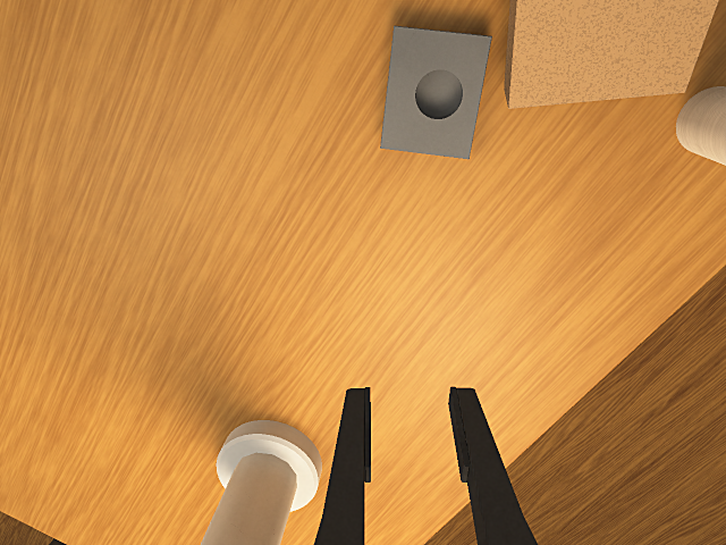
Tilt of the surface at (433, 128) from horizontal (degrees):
0°
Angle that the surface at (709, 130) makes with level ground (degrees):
90°
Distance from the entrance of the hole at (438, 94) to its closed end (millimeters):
11 mm
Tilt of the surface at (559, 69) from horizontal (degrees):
26°
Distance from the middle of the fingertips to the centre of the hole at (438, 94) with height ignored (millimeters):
60 mm
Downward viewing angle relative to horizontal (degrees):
65°
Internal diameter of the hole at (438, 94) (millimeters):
28 mm
